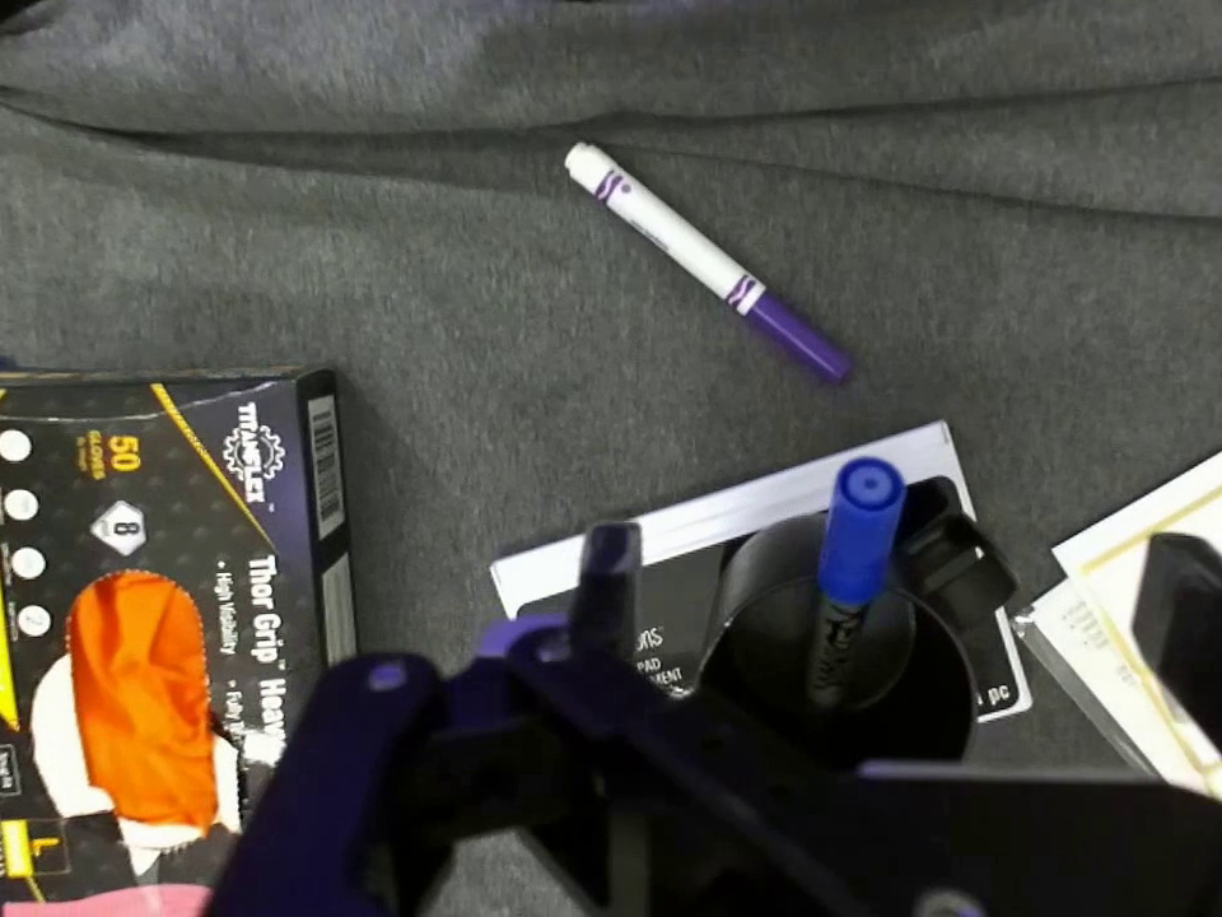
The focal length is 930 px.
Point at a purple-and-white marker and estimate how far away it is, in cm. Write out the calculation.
Pixel: (708, 260)
Edges: (570, 150), (844, 377)
Size in the image = √((844 − 570)² + (377 − 150)²) = 356 px
True size ≈ 13.8 cm
Distance = focal length × true size / size in the image = 930 × 13.8 / 356 = 36.1 cm
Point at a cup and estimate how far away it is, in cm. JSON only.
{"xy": [924, 683], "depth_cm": 31.5}
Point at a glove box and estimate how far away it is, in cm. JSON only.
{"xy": [166, 573], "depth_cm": 34.0}
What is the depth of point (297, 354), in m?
0.393
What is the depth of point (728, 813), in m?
0.081
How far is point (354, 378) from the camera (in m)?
0.393
